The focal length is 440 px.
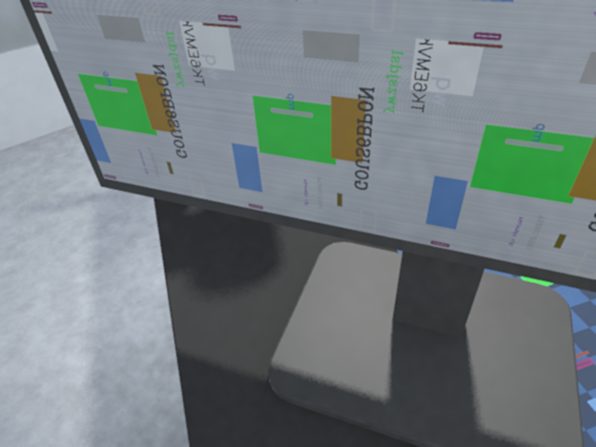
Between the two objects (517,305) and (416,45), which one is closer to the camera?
(416,45)

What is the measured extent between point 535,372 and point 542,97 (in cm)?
21.6

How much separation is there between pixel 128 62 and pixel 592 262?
30.3 centimetres

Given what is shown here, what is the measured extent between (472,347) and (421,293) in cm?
6.1

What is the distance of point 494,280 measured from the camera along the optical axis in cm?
39.3

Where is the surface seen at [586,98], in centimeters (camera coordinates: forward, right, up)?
(20.1, 13.0, 5.7)

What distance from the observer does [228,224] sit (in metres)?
0.484

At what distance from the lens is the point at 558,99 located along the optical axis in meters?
0.205

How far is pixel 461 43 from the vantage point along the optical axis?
204mm

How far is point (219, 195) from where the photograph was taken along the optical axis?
0.329 metres

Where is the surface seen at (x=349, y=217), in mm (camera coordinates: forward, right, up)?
(298, 35, 4)

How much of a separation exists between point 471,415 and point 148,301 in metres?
1.331

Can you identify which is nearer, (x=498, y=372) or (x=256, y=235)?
(x=498, y=372)

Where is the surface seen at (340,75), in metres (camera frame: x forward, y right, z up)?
(0.235, 0.022, 0.078)

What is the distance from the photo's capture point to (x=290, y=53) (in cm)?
23.7

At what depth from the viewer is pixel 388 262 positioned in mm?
416

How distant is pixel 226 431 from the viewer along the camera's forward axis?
0.318m

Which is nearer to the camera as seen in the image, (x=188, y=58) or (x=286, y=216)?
(x=188, y=58)

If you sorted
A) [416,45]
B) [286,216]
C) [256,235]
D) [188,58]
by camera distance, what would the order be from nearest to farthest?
1. [416,45]
2. [188,58]
3. [286,216]
4. [256,235]

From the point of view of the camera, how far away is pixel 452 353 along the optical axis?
0.343 metres

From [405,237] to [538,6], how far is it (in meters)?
0.149

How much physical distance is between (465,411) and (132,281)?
1420 mm

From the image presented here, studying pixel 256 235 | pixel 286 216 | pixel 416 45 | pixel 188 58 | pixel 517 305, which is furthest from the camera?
pixel 256 235
